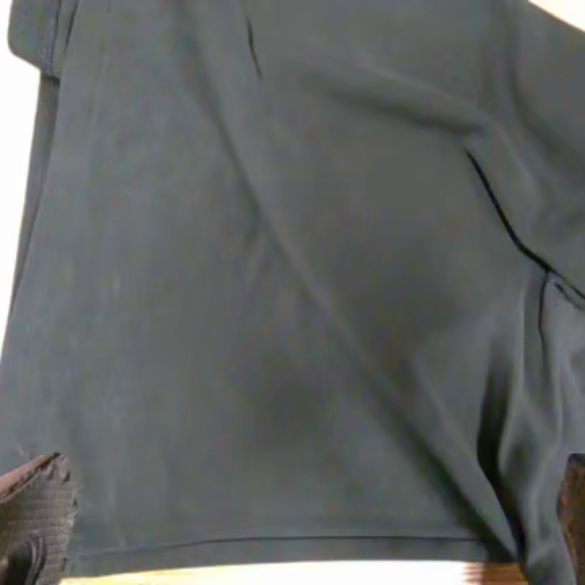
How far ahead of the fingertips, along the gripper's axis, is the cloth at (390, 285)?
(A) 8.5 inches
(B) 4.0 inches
(A)
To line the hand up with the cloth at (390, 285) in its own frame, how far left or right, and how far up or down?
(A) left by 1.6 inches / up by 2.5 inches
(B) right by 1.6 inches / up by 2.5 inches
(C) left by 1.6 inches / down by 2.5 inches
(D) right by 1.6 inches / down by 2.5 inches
(D)
